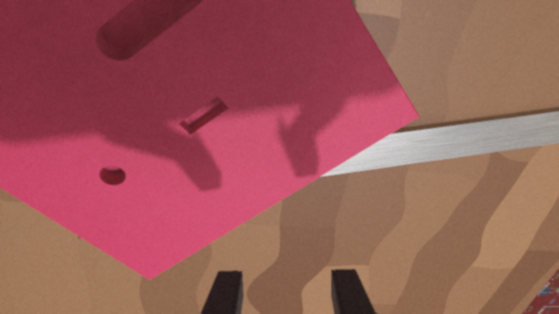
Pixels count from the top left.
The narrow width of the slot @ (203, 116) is 0.6 centimeters.
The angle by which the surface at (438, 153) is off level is 0°.
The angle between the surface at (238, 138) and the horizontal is 0°.
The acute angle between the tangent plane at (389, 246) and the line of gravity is 90°.
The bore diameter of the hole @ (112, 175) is 0.9 centimeters.
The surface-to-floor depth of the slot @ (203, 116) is 0.4 centimeters.
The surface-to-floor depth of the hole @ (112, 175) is 0.6 centimeters.
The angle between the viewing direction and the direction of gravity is 39°.
